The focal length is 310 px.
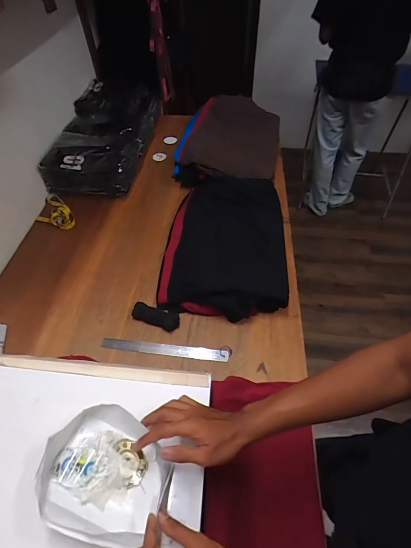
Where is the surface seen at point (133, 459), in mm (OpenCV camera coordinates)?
(-114, 295, 497)

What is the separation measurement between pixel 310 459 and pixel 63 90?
1.47 metres

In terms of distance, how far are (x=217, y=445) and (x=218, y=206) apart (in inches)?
31.53

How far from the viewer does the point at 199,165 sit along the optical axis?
1.12 m

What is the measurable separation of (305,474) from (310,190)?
2.06 meters

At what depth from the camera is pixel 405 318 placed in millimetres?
1765

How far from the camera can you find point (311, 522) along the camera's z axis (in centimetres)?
60.9

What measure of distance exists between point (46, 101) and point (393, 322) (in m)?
1.95

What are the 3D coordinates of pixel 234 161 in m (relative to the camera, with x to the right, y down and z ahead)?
(0.120, -0.456, 1.273)

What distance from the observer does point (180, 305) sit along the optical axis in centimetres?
85.9

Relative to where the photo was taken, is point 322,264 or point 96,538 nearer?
point 96,538

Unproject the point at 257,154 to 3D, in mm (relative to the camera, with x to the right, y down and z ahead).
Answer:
(210, -481, 1261)

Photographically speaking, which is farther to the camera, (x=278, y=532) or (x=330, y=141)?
(x=330, y=141)

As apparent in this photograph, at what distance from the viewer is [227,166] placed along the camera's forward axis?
124.5 centimetres

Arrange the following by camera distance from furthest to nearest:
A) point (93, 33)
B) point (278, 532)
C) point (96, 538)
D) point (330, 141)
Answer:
point (330, 141)
point (93, 33)
point (278, 532)
point (96, 538)

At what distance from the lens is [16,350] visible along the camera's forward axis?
0.80 m

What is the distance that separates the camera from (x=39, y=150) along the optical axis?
108.8cm

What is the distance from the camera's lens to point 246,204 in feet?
3.61

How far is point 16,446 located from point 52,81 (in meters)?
1.20

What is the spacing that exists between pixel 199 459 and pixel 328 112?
199.5cm

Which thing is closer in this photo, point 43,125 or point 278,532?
point 278,532

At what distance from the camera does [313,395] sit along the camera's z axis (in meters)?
0.44

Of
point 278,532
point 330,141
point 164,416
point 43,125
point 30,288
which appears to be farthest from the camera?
point 330,141
